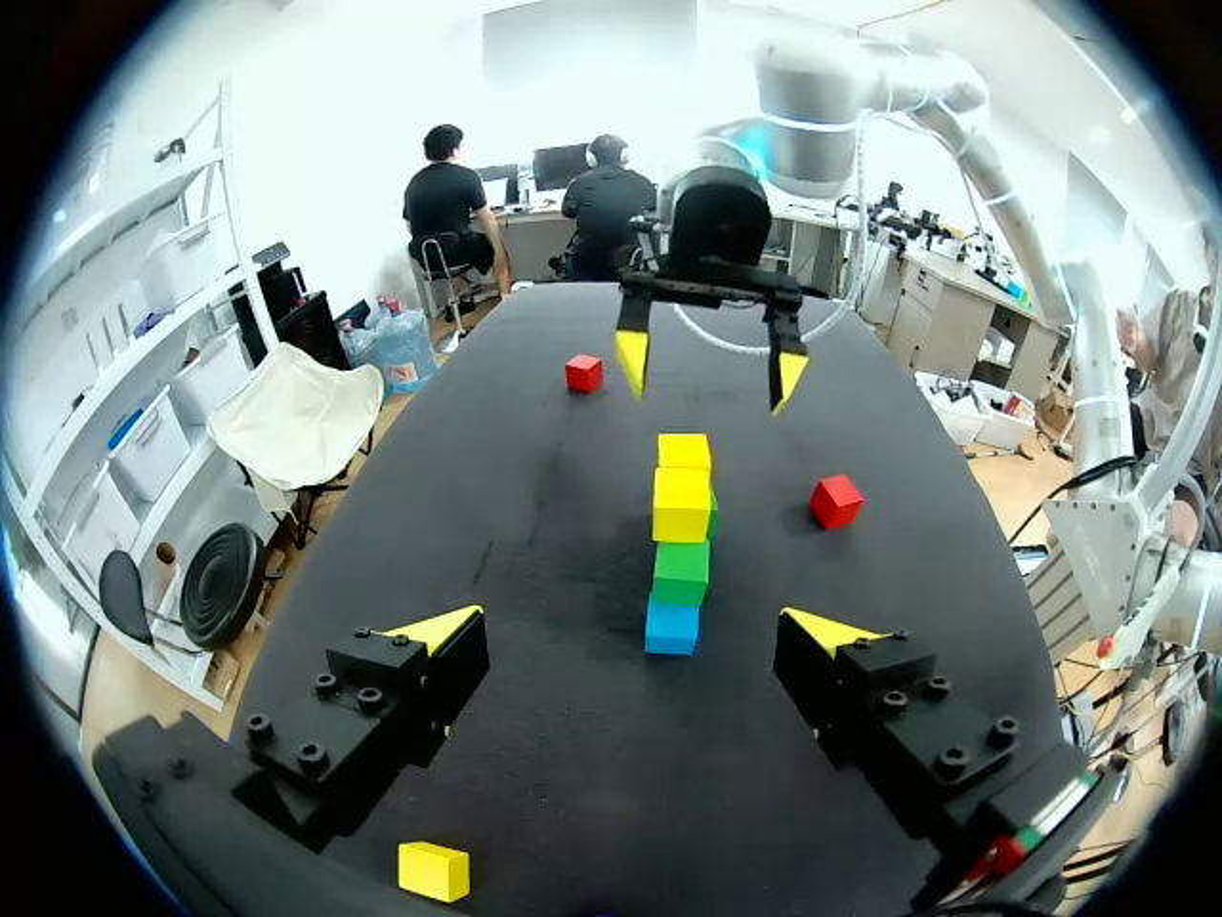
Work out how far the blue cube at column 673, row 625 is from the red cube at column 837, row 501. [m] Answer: The distance is about 0.165 metres.
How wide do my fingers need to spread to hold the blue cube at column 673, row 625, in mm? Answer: My estimate is 30 millimetres.
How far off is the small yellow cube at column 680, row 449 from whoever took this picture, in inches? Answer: It's roughly 9.6 inches from the lens.
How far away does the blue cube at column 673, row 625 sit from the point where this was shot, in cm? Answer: That's 22.0 centimetres.
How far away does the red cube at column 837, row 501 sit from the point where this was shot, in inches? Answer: The red cube at column 837, row 501 sits about 11.2 inches away.
